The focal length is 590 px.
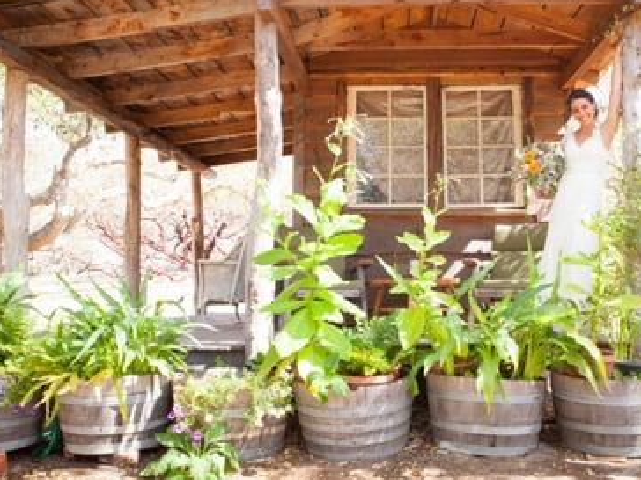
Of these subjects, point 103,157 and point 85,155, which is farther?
point 103,157

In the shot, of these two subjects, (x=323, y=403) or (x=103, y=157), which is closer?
(x=323, y=403)

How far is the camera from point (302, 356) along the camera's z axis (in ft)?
10.4

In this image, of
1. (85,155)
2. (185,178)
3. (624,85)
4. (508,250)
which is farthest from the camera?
(185,178)

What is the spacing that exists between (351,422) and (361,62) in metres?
4.50

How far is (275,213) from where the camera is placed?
11.2ft

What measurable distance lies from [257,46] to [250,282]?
1.67 metres

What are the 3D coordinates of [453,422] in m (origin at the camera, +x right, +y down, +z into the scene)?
(0.76, 1.04, 3.29)

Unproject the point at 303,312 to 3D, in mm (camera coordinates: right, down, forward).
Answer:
(-83, 387, 3173)

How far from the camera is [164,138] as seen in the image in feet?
27.7

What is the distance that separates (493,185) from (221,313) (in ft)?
14.8

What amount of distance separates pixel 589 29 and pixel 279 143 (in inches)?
124

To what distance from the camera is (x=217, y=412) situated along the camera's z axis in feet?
10.7

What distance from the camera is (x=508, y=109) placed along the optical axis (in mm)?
6446

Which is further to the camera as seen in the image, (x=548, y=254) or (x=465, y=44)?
(x=465, y=44)

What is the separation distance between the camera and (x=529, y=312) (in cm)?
323

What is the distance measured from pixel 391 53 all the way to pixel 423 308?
414cm

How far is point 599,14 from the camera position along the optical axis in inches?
191

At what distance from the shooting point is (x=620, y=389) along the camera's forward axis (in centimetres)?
309

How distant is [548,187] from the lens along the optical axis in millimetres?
5536

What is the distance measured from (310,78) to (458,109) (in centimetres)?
170

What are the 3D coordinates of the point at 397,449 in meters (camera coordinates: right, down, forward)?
(0.45, 1.21, 3.37)

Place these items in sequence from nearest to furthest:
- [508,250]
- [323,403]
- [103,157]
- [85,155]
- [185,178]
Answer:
[323,403] → [508,250] → [85,155] → [103,157] → [185,178]
